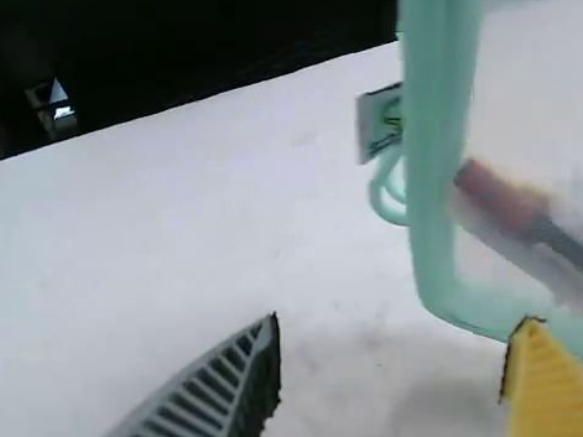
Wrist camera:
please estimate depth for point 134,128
46.6 cm
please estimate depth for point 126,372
29.9 cm
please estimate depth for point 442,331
27.6 cm
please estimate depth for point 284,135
42.3 cm
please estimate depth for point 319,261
32.6 cm
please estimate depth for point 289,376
27.6 cm
